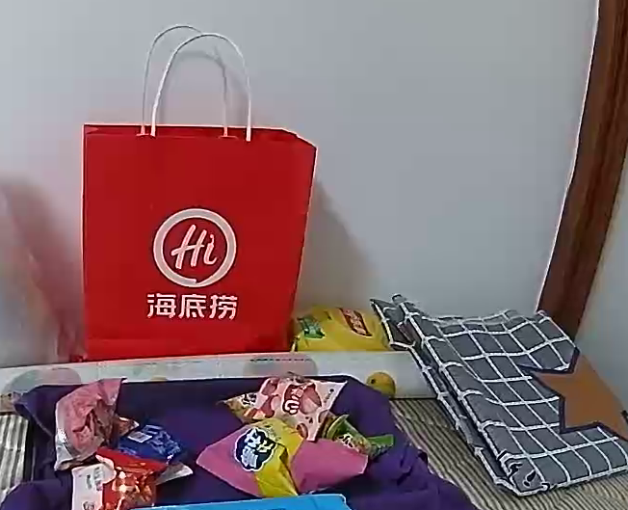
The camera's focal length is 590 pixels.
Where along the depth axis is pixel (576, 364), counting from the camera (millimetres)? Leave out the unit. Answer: 735
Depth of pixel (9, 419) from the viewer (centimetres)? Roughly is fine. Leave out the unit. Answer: 51
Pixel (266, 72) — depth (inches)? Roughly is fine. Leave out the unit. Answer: 27
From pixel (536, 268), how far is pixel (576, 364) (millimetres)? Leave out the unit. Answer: 200
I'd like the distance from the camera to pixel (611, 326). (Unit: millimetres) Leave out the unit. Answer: 810
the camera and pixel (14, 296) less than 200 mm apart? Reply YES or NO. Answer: NO
